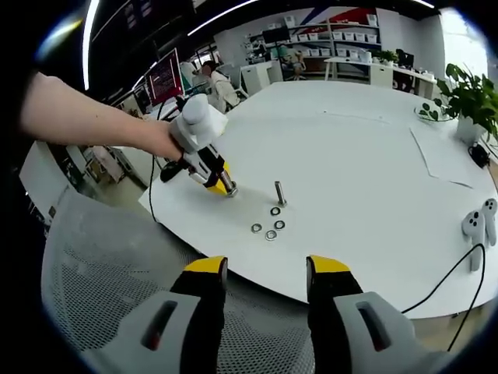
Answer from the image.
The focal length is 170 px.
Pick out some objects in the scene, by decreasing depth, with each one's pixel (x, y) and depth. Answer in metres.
1. white desk: [335, 170], 0.338 m
2. metal ring washer: [278, 224], 0.286 m
3. metal ring washer: [270, 235], 0.275 m

